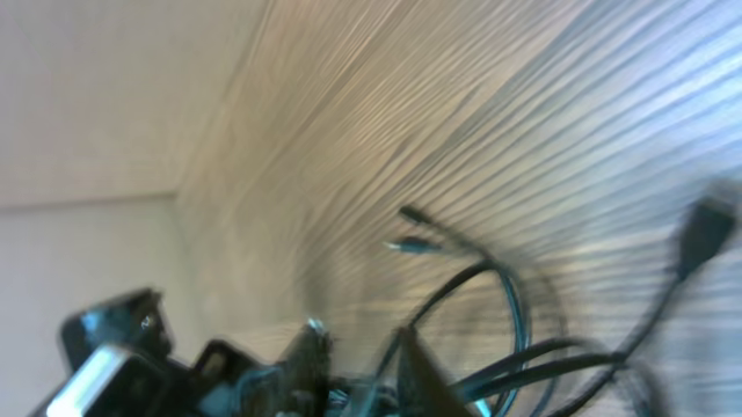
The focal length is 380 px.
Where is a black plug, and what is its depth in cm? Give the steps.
Position in the image: (707, 231)
Edges: (681, 280), (724, 198)
Size in the image = sqrt((724 - 681)**2 + (280 - 198)**2) = 93 px
Physical size ~ 4.3 cm
Depth = focal length * physical size / size in the image = 380 * 4.3 / 93 = 17.6 cm
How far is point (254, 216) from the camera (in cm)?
58.2
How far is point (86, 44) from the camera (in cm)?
45.1
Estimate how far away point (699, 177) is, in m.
0.17
